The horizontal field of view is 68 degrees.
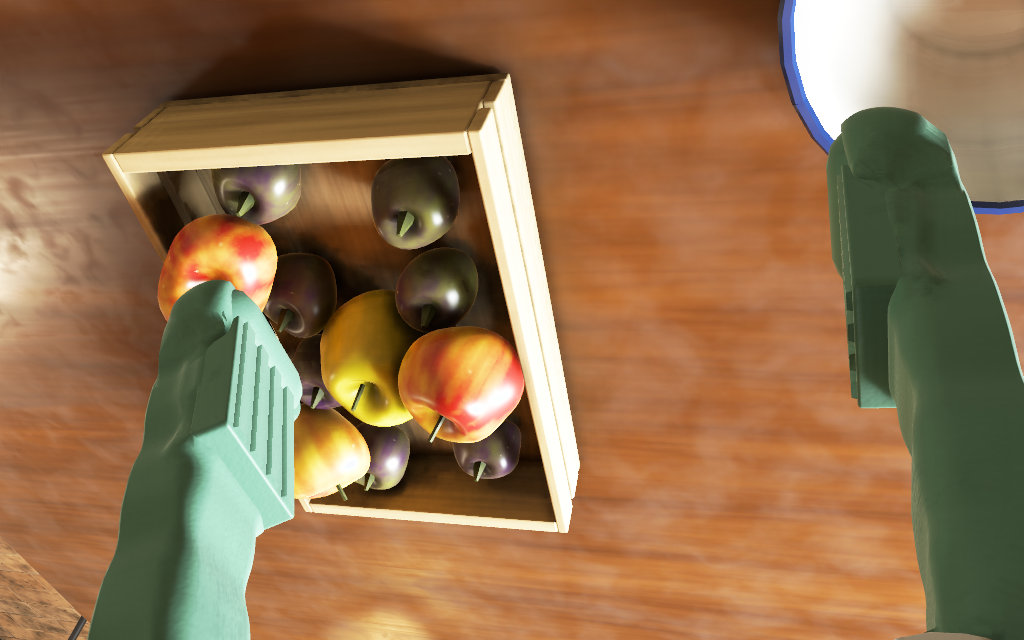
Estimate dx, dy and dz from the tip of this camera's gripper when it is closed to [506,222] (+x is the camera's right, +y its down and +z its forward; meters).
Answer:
(-0.007, -0.038, 0.233)

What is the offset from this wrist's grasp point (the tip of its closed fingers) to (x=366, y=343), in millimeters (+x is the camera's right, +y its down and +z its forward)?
(-86, 22, 293)

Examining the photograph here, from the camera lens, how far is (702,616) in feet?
2.19

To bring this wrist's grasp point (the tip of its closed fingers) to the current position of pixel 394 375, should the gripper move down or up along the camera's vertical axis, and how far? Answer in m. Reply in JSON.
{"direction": "down", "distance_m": 0.040}

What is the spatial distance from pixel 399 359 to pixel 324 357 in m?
0.04

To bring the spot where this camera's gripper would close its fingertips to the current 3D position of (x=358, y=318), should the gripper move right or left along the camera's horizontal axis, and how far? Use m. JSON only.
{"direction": "left", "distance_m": 0.092}

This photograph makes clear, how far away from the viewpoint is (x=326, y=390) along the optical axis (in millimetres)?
482

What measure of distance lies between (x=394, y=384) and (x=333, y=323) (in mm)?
52

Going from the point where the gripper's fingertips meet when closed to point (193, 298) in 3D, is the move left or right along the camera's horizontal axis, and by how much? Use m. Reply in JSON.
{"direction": "left", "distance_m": 0.058}

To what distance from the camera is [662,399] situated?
1.643 feet

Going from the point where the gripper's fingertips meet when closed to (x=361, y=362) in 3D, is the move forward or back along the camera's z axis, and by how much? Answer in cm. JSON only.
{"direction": "forward", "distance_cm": 29.0}

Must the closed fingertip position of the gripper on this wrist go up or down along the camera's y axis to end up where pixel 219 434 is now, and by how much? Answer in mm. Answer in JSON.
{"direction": "down", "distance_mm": 25}

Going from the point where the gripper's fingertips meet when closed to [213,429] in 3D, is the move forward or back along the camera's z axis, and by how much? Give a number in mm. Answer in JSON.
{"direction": "back", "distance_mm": 29}

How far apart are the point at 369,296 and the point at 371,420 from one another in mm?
73

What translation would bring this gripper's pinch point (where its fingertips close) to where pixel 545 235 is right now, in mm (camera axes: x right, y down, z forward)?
(15, -39, 298)

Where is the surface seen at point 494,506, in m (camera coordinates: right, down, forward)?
(-0.012, 0.129, 0.532)

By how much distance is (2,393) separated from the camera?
664 millimetres

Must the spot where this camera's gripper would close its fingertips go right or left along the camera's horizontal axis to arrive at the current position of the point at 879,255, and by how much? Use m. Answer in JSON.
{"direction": "right", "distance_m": 0.041}

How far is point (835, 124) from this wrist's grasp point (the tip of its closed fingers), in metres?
0.22

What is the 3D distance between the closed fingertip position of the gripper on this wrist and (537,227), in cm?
29.9
